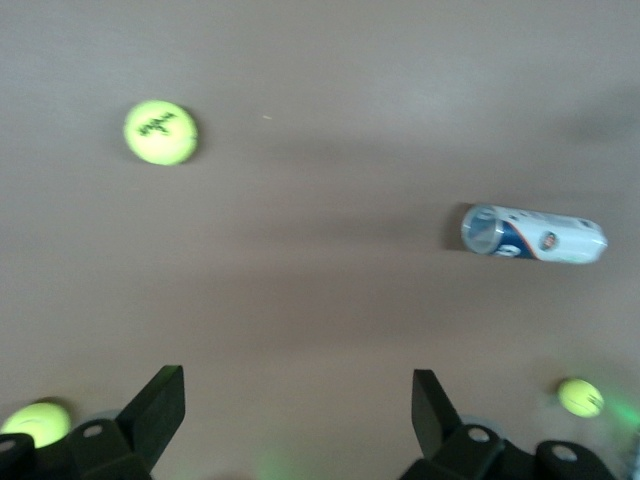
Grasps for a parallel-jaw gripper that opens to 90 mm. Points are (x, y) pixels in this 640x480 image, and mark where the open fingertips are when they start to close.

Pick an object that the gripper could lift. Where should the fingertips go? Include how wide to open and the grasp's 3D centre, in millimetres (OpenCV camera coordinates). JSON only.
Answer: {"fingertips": [[530, 262], [546, 206]], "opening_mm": 88, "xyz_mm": [327, -14, 586]}

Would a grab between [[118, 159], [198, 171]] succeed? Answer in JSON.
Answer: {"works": false, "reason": "slips"}

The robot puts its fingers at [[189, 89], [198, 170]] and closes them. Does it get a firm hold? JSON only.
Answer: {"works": false, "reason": "slips"}

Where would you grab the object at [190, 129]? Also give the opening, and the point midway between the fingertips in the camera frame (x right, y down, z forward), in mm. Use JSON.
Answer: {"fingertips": [[145, 92], [179, 170]], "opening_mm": 88, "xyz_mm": [-177, -124, 428]}

